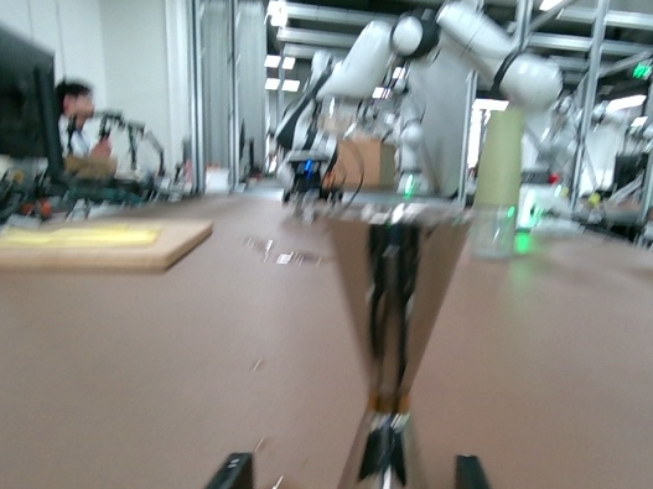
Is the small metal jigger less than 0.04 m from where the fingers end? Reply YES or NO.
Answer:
NO
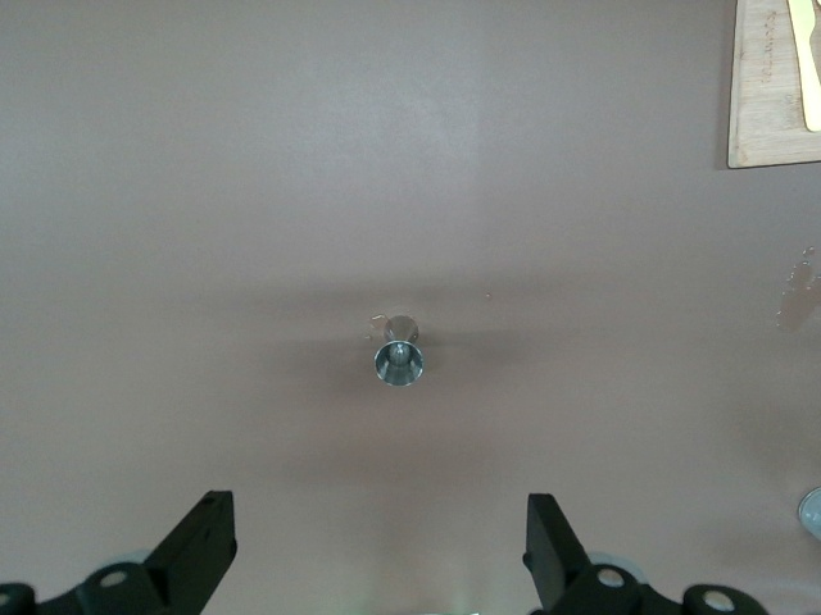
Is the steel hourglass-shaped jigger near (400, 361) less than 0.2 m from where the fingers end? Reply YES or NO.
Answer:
NO
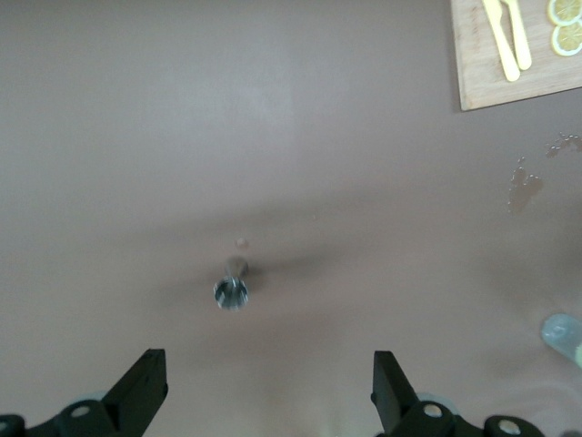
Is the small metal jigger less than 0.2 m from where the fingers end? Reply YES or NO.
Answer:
NO
